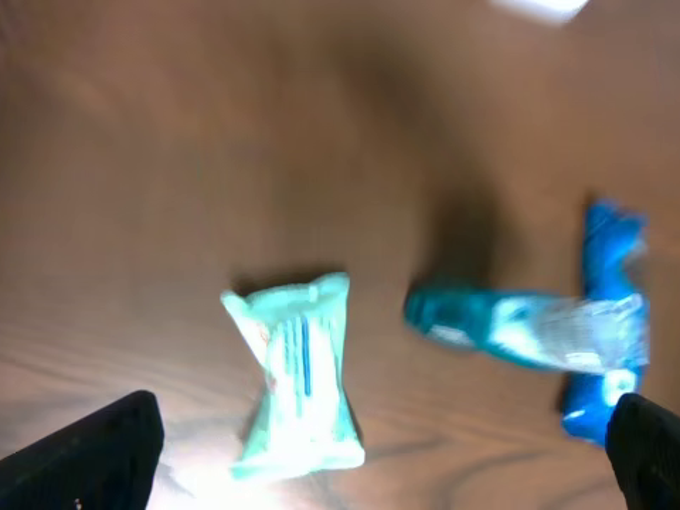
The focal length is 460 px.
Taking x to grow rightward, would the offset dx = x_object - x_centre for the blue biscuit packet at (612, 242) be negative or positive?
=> positive
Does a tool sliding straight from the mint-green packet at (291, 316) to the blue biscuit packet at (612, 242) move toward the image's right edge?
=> yes
